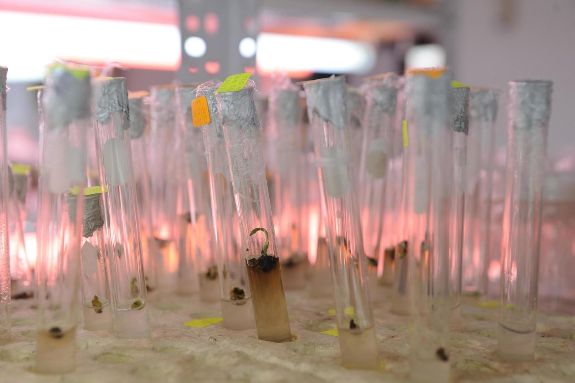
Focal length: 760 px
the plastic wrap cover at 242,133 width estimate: 2 cm
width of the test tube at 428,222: 2 cm
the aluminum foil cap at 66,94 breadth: 2 cm
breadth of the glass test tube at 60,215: 2 cm
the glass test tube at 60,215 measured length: 15 cm
